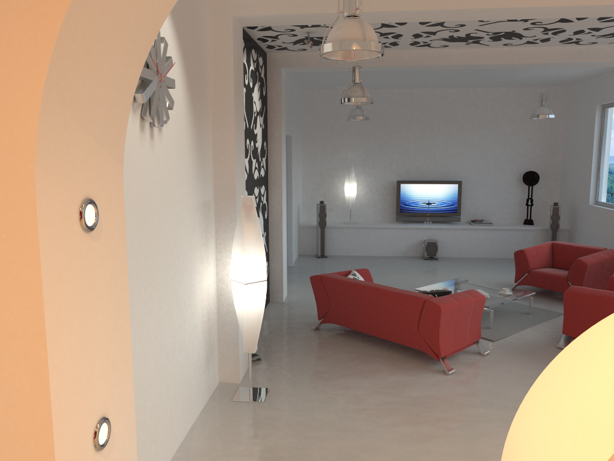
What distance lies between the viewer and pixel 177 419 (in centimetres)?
389

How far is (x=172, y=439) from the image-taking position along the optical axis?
3779 mm

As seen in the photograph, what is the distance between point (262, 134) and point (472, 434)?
179 inches

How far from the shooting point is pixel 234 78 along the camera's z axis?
15.2ft

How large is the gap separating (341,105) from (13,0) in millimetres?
10525

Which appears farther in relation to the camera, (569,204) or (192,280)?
(569,204)

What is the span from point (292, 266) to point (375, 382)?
17.4 feet

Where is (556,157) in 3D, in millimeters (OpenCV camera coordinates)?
(5250, -1532, 11179)

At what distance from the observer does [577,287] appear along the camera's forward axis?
5817mm

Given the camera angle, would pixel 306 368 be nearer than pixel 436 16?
No

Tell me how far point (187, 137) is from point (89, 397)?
2.72 meters

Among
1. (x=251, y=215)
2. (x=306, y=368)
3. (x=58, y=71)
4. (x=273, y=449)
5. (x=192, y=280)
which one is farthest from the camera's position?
(x=306, y=368)

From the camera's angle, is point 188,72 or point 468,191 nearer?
point 188,72

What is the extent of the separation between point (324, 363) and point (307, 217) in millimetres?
6633

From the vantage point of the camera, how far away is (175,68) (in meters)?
3.76

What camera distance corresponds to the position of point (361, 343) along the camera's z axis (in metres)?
6.06

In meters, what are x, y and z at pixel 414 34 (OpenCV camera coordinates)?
(1.25, -2.27, 6.16)

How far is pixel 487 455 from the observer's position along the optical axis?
3798 millimetres

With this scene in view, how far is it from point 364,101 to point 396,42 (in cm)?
121

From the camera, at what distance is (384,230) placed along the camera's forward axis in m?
11.2

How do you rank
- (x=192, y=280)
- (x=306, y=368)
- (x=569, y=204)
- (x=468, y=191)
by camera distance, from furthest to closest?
(x=468, y=191) → (x=569, y=204) → (x=306, y=368) → (x=192, y=280)

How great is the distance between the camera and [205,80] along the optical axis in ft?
14.7

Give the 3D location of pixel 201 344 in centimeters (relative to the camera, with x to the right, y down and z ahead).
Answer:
(-88, 95, 444)
